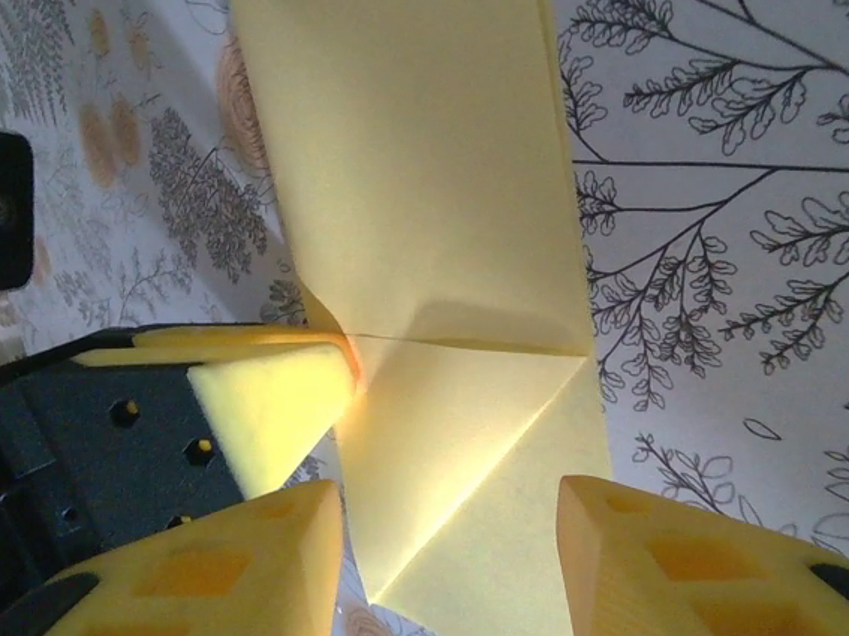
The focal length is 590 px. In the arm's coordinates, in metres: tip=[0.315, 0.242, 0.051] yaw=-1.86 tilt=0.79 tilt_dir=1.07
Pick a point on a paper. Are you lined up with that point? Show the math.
Paper: pixel (417, 142)
Where the gripper would land if lowered straight down: (580, 416)
Gap right in the image ≈ -0.043 m
Gap up in the image ≈ 0.054 m
Image right, in the arm's axes = (cos(yaw), sin(yaw)) = (cos(-1.86), sin(-1.86)) = (-0.285, -0.958)
Image up, in the arm's axes = (-sin(yaw), cos(yaw)) = (0.958, -0.285)
Move = gap right * image right + gap up * image up = -0.043 * (-0.285, -0.958) + 0.054 * (0.958, -0.285) = (0.064, 0.026) m
New position = tip + move = (0.315, 0.242) + (0.064, 0.026) = (0.379, 0.268) m
Distance to move = sqrt(0.064^2 + 0.026^2) = 0.069 m
Lined up (within 0.02 m)? 0.069 >= 0.02, so no
